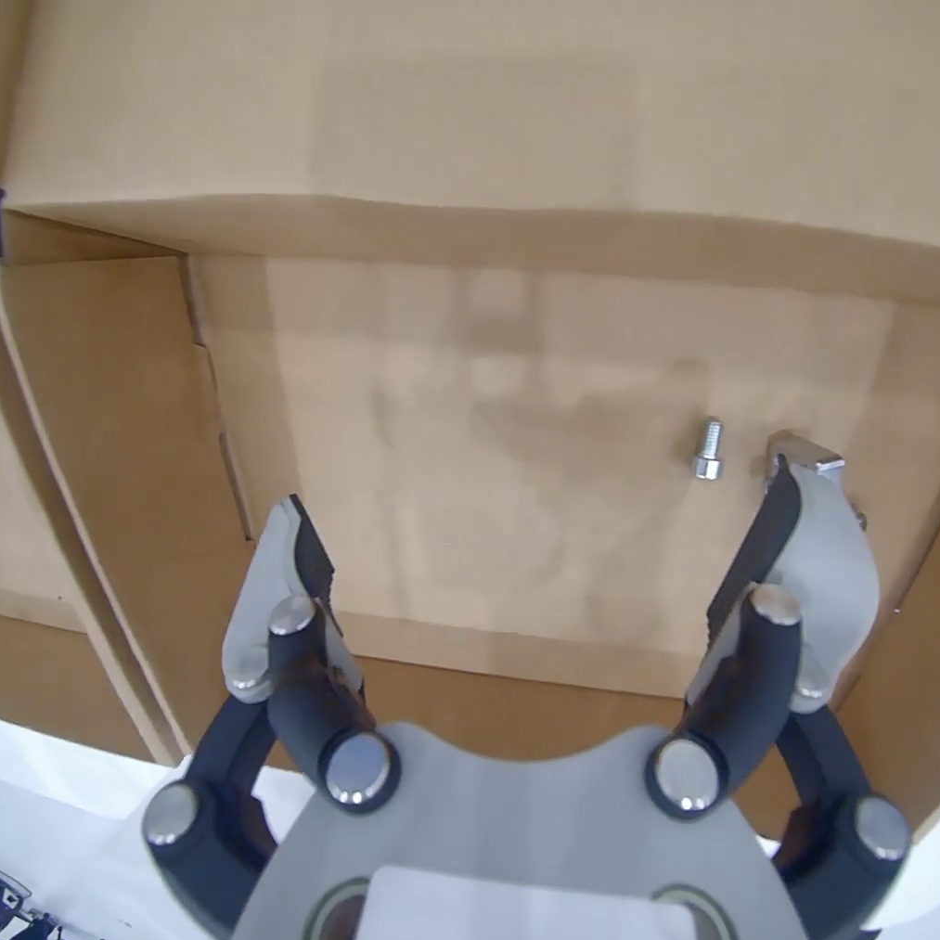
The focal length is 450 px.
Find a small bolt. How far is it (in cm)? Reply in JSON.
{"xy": [709, 451], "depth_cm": 16.8}
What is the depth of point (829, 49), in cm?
7.9
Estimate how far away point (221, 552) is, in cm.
19.0
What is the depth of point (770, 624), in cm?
7.5
